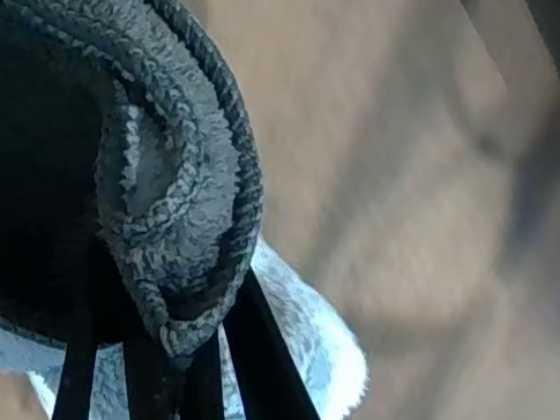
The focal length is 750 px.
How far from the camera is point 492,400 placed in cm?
37.8

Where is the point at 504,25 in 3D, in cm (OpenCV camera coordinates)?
(6.8, -5.8, 26.8)

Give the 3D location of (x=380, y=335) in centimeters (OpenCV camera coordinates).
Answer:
(3.9, 5.0, 31.5)

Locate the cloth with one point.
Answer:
[97, 163]

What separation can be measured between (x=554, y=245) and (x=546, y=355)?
0.066m

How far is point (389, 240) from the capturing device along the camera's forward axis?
11.47 inches

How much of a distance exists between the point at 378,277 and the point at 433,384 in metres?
0.079

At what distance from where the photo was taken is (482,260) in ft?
1.056

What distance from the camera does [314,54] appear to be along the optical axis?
23.7 centimetres

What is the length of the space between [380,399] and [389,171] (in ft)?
0.371

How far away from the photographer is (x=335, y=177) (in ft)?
0.864

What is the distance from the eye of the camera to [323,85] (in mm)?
244

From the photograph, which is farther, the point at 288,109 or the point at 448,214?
the point at 448,214

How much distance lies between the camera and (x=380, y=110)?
0.850ft

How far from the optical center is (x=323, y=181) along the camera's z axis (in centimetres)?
26.2

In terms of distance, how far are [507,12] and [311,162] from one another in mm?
76
